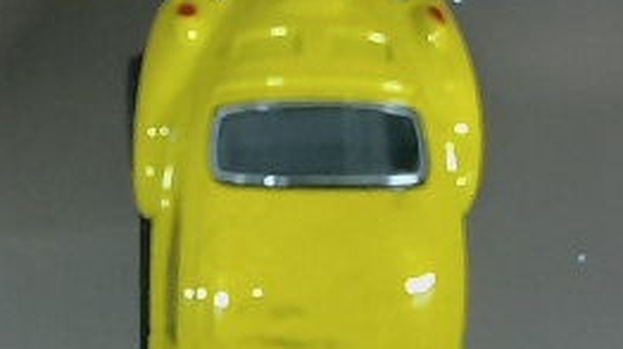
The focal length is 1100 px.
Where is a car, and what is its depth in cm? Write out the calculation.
Pixel: (305, 103)
Endpoints: (146, 305), (464, 305)
Size in pixels = 464 - 146 = 318 px
Physical size: about 4.1 cm
Depth = focal length * physical size / size in pixels = 1100 * 4.1 / 318 = 14.2 cm
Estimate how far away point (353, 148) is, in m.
0.134
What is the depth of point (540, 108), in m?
0.186
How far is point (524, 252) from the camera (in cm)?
19.9
